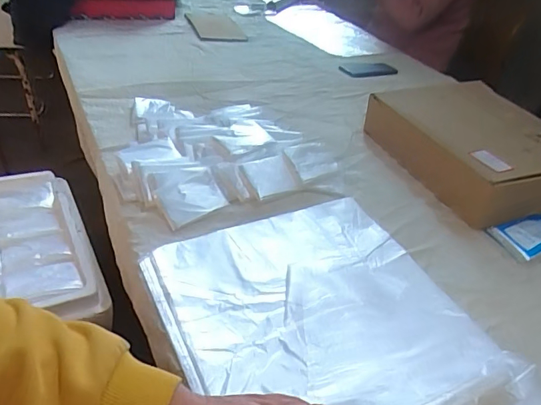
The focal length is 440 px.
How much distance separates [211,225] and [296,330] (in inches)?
7.44

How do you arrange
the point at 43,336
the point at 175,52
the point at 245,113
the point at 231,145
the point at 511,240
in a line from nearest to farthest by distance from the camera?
the point at 43,336, the point at 511,240, the point at 231,145, the point at 245,113, the point at 175,52

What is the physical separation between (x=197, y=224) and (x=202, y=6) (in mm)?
1076

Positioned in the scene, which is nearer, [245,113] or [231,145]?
[231,145]

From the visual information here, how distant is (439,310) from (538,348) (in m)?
0.11

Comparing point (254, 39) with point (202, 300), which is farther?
point (254, 39)

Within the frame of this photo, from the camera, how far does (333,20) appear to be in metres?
1.44

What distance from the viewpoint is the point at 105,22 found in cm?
119.9

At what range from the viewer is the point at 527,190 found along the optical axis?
597 millimetres

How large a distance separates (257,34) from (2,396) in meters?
1.10

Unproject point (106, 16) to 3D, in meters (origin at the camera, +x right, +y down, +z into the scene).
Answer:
(-0.447, -0.507, 1.218)

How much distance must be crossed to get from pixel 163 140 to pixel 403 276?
1.342 ft

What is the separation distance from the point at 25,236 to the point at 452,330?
0.58 metres

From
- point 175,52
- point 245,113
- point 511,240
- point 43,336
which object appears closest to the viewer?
point 43,336

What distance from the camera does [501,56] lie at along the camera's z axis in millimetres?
1443

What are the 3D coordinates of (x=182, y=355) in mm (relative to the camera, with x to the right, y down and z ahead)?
(-84, 147, 426)

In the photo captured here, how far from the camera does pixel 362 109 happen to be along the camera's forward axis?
889mm

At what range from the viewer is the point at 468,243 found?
0.60 m

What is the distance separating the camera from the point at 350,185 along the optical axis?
684 mm

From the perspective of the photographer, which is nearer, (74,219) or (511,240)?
(511,240)

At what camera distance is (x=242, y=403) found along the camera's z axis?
34.6cm

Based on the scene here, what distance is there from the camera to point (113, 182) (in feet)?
2.12

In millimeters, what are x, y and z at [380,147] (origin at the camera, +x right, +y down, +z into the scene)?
(196, -98, 777)
